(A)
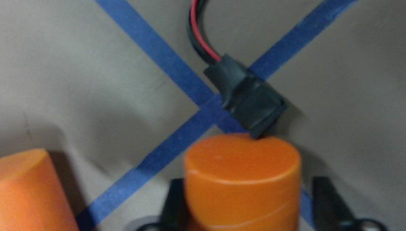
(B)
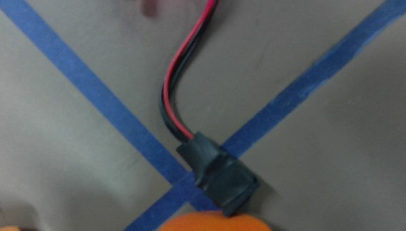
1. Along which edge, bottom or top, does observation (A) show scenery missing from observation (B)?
Bottom.
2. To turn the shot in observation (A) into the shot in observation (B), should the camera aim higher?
Yes.
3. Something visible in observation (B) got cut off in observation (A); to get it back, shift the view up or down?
Up.
